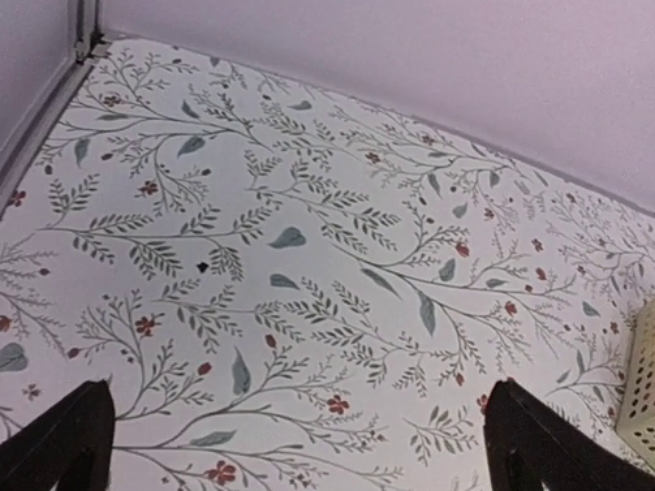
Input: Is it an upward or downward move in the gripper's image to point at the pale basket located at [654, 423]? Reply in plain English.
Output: In this camera frame, the fingers aim at the pale basket once they move down.
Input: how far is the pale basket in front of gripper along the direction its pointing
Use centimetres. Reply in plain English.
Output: The approach-axis offset between the TCP and the pale basket is 9.5 cm.
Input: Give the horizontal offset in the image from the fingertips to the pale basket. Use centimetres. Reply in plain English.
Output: The left-right offset of the pale basket with respect to the end effector is 32.7 cm to the right.
